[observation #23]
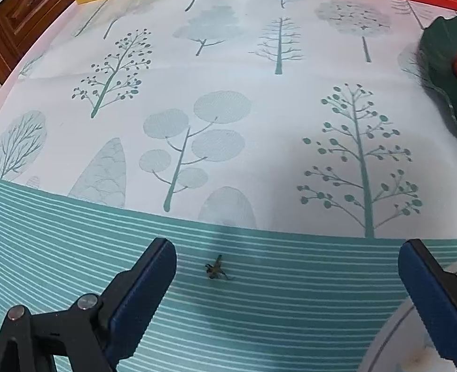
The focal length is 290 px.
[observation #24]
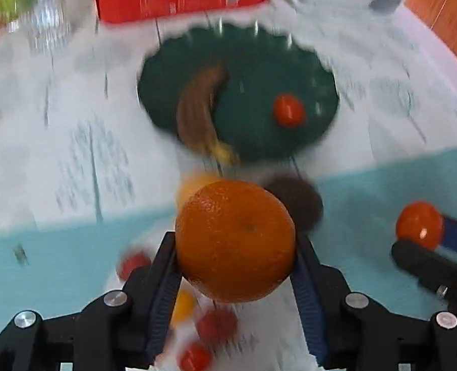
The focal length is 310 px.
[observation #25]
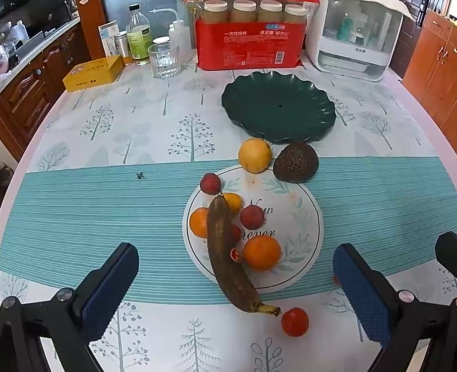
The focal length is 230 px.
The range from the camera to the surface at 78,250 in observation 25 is 11.7 inches.
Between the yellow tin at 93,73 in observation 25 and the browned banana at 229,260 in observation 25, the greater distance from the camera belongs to the yellow tin.
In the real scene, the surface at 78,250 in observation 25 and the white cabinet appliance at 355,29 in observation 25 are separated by 31.7 inches, point to point.
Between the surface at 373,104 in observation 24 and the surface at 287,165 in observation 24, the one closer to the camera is the surface at 287,165 in observation 24.
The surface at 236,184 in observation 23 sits 7.3 inches from the camera.
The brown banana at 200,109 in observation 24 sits 11.7 inches from the camera.
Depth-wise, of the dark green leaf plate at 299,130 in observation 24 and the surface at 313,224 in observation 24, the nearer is the surface at 313,224 in observation 24.
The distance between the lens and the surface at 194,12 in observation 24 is 17.7 inches.
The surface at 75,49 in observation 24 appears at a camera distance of 15.5 inches.
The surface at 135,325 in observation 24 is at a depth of 2.8 inches.
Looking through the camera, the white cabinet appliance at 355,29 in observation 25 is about 18.2 inches away.
